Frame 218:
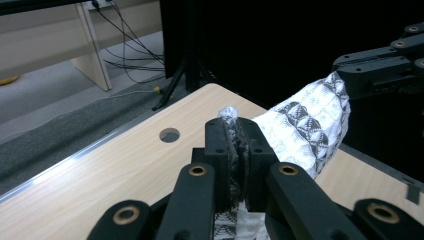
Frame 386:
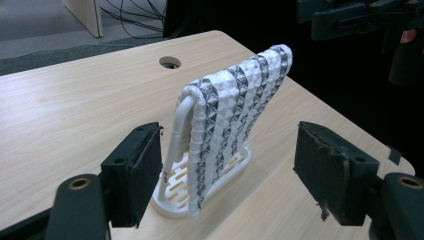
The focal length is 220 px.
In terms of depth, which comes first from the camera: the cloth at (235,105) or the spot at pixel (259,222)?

the cloth at (235,105)

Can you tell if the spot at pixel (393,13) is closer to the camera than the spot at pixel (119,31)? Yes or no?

yes

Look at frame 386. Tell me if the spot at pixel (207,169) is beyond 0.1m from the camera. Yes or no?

yes

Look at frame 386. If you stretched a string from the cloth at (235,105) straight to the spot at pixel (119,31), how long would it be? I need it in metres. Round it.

1.8m

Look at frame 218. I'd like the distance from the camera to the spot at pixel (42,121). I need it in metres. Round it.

1.4m

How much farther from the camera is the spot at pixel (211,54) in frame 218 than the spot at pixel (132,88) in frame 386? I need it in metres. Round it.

1.1m

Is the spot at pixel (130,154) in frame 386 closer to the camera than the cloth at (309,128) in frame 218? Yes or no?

yes

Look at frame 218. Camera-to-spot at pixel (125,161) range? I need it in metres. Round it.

0.5m

